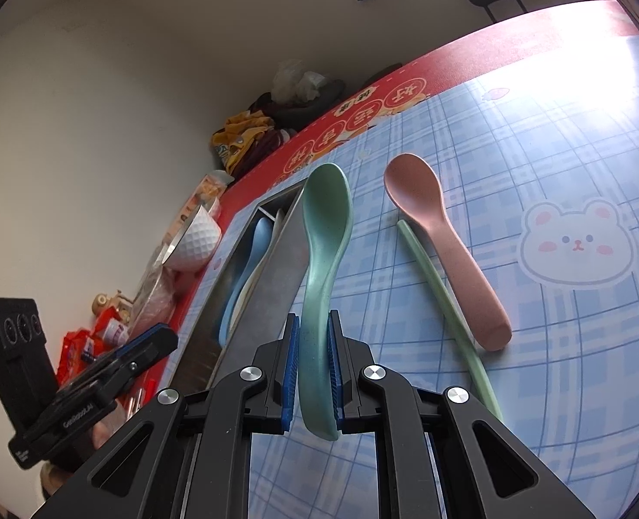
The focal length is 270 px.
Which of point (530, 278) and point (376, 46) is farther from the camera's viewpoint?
point (376, 46)

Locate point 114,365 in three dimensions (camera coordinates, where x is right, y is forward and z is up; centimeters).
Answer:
(-13.0, 12.3, -6.8)

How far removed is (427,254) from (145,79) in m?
1.291

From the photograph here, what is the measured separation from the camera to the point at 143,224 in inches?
29.29

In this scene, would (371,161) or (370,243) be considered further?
(371,161)

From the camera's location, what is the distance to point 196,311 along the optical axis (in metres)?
0.382

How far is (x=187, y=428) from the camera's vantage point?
0.060 metres

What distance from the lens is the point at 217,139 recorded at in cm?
96.2

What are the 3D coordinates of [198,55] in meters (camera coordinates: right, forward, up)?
(-0.623, 0.984, 1.066)

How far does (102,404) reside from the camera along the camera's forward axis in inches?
3.70

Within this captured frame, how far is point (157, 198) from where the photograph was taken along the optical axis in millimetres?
794

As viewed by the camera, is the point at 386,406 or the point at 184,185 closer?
the point at 386,406

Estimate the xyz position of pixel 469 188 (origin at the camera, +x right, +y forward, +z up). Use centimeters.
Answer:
(9.6, 14.9, 4.5)

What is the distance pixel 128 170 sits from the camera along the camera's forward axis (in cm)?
72.0

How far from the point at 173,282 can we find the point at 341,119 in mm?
443

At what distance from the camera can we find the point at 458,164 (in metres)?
0.166

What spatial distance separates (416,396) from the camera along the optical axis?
6.7cm

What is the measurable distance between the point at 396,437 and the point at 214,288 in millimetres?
236

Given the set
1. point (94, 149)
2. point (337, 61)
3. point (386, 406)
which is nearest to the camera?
point (386, 406)

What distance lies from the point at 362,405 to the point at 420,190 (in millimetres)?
135

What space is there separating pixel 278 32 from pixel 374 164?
1.122m

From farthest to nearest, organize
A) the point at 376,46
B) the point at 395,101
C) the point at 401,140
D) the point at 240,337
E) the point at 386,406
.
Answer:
the point at 376,46 → the point at 395,101 → the point at 401,140 → the point at 240,337 → the point at 386,406

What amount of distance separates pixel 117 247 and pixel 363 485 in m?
0.883
